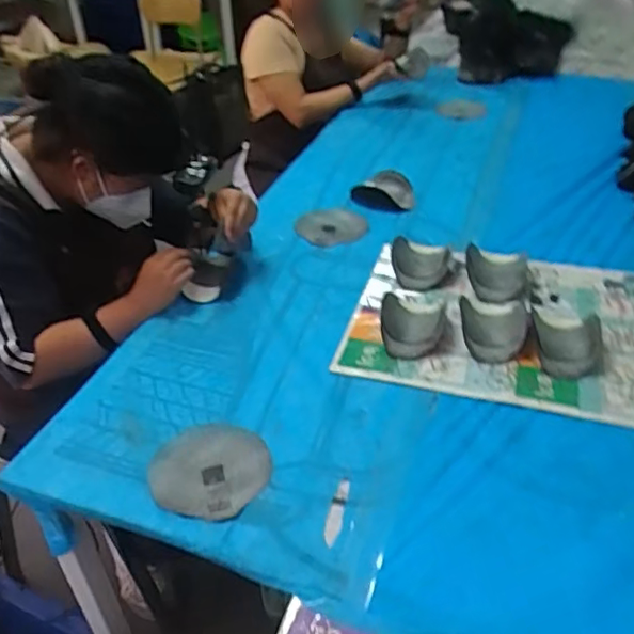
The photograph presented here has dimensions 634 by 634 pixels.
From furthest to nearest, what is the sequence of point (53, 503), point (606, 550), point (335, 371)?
1. point (335, 371)
2. point (53, 503)
3. point (606, 550)

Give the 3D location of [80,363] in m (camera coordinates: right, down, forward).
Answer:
(-0.397, 0.078, 1.060)

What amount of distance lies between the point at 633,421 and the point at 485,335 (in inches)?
9.80

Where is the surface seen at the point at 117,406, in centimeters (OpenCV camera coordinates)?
(-28.7, 12.8, 90.9)

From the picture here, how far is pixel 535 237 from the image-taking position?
1347 mm

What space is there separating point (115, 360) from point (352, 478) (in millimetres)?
443

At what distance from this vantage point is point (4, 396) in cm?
122.2

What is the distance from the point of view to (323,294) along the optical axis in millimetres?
1177

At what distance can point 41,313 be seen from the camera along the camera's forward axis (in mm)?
1070

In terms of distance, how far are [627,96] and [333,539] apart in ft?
6.663

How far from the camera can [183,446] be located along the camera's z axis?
0.836m

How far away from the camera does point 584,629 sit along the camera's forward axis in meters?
0.641

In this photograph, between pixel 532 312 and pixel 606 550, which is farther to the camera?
pixel 532 312

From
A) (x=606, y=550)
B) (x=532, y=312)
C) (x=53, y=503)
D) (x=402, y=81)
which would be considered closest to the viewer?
(x=606, y=550)

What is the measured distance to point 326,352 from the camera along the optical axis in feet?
3.345

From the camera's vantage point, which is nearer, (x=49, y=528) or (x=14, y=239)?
(x=49, y=528)

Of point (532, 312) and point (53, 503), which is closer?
point (53, 503)

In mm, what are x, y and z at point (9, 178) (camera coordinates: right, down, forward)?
(-519, -233, 1063)

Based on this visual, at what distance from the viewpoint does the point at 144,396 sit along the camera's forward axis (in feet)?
3.062

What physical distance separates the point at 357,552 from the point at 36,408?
777 millimetres

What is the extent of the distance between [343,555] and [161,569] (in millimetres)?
869

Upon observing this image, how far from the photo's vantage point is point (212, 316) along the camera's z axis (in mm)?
1091

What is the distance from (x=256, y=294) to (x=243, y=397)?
0.889ft
